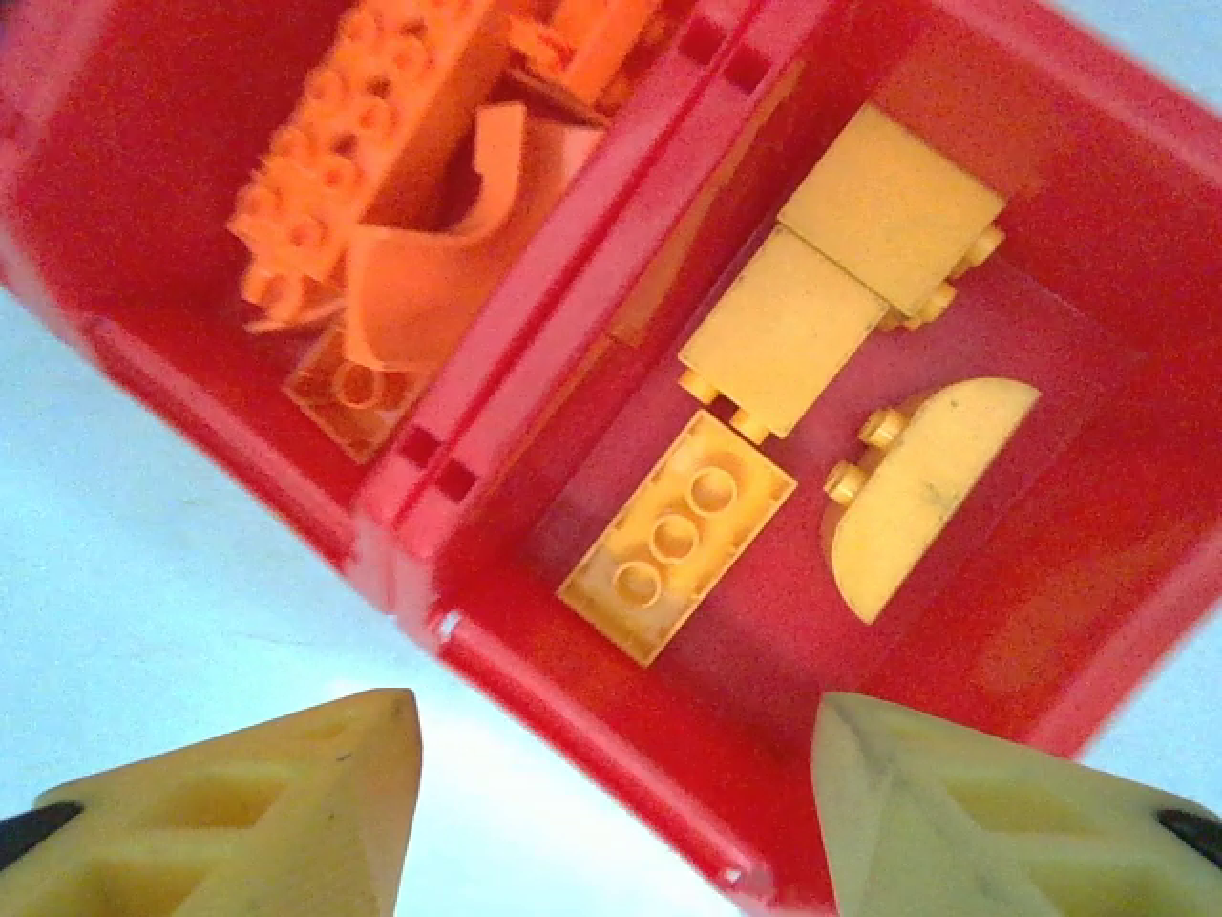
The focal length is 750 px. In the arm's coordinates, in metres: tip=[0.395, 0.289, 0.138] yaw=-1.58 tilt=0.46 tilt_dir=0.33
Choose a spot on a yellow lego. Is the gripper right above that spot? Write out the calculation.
Yellow lego: pixel (711, 491)
Going straight down, the gripper lands at: (684, 572)
Offset right in the picture ≈ 0.008 m
Offset up in the picture ≈ 0.022 m
Picture right, in the arm's axes = (cos(yaw), sin(yaw)) = (cos(-1.58), sin(-1.58)) = (-0.009, -1.000)
Picture up, in the arm's axes = (-sin(yaw), cos(yaw)) = (1.000, -0.009)
Move = offset right * picture right + offset up * picture up = 0.008 * (-0.009, -1.000) + 0.022 * (1.000, -0.009) = (0.022, -0.008) m
New position = tip + move = (0.395, 0.289) + (0.022, -0.008) = (0.417, 0.281) m
Length of the move = sqrt(0.022^2 + (-0.008)^2) = 0.023 m
Lined up (within 0.02 m)? 0.023 >= 0.02, so no
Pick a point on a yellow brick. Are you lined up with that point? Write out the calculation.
Yellow brick: pixel (791, 319)
Going straight down, the gripper lands at: (684, 572)
Offset right in the picture ≈ 0.026 m
Offset up in the picture ≈ 0.063 m
Picture right, in the arm's axes = (cos(yaw), sin(yaw)) = (cos(-1.58), sin(-1.58)) = (-0.009, -1.000)
Picture up, in the arm's axes = (-sin(yaw), cos(yaw)) = (1.000, -0.009)
Move = offset right * picture right + offset up * picture up = 0.026 * (-0.009, -1.000) + 0.063 * (1.000, -0.009) = (0.063, -0.027) m
New position = tip + move = (0.395, 0.289) + (0.063, -0.027) = (0.458, 0.262) m
Length of the move = sqrt(0.063^2 + (-0.027)^2) = 0.069 m
Lined up (within 0.02 m)? 0.069 >= 0.02, so no
